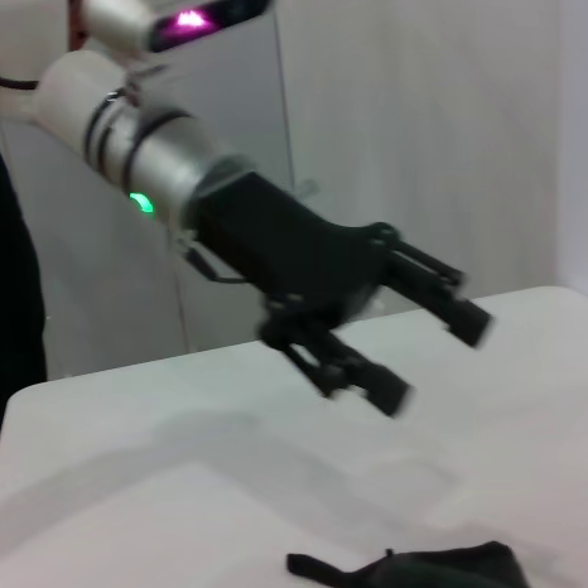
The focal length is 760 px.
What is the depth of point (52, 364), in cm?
196.4
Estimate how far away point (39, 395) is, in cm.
70.4
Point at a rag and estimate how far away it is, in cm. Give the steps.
Pixel: (423, 573)
Endpoints: (287, 568), (521, 568)
Size in pixels = 521 - 287 = 234 px
Real size ~ 12.8 cm
Depth = focal length * real size / size in pixels = 760 * 12.8 / 234 = 41.6 cm
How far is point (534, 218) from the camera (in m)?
1.075
